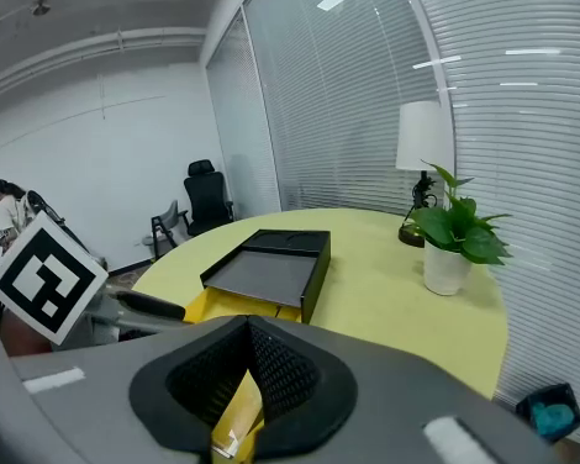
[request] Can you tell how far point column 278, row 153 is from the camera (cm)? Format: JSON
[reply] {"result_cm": 130.9}
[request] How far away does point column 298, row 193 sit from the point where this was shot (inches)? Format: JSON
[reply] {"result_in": 51.0}
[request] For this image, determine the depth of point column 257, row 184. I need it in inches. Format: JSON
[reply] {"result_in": 66.3}
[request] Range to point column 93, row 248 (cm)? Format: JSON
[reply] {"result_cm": 155.1}
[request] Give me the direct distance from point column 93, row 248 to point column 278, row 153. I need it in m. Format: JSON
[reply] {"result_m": 2.535}
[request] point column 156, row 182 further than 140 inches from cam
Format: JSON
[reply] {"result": false}
